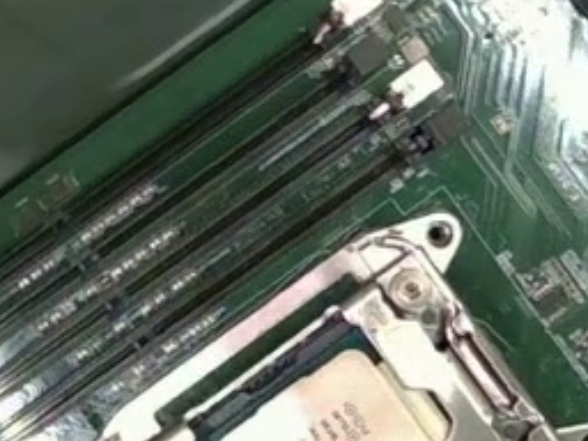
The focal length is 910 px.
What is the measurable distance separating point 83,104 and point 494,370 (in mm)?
102

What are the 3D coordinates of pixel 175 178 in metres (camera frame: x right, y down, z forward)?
(-0.026, -0.009, 0.197)

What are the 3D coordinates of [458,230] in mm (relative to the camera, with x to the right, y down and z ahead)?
(35, 2, 198)

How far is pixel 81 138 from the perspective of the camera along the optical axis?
19.9 centimetres

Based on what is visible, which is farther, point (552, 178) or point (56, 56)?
point (552, 178)

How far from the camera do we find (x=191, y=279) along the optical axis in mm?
197

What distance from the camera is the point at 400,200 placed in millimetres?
199

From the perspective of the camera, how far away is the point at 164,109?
19.7 centimetres

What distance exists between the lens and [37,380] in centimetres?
19.8

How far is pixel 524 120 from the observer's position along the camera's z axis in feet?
0.653

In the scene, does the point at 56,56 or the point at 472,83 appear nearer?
the point at 56,56

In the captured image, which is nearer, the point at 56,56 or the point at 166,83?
the point at 56,56

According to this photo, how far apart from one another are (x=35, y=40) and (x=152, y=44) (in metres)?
0.050

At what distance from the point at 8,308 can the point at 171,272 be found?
0.120 ft

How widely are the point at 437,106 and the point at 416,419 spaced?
65 mm

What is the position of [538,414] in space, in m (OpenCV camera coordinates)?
(0.051, 0.040, 0.196)

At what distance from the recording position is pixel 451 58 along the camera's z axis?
0.653 feet

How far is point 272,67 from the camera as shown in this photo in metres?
0.193

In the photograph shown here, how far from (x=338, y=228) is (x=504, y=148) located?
1.57 inches

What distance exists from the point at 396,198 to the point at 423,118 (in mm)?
19

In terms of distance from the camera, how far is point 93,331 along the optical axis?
0.197 meters
